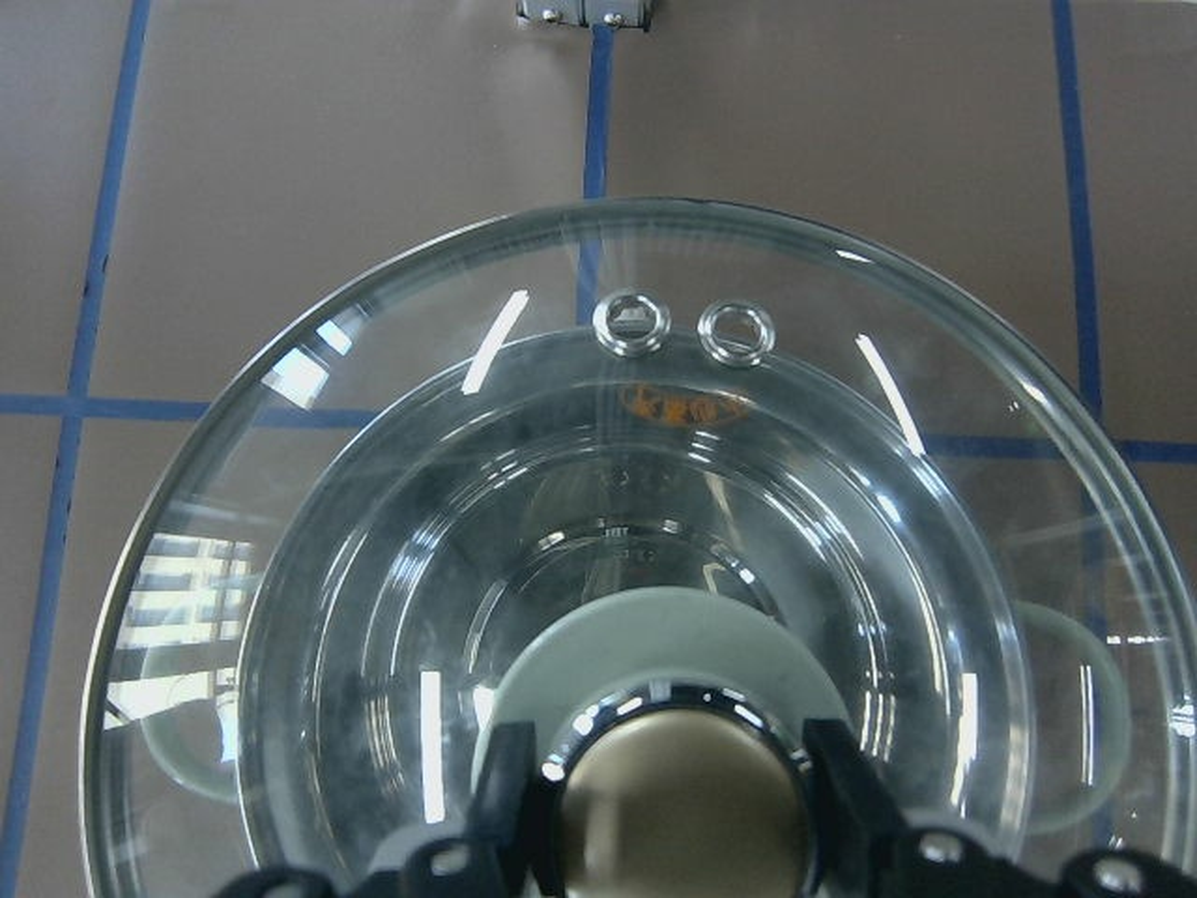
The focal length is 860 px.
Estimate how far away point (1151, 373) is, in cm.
40.9
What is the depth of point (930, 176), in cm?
42.8
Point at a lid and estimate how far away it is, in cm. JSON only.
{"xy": [571, 412], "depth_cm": 21.6}
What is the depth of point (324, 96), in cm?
44.1
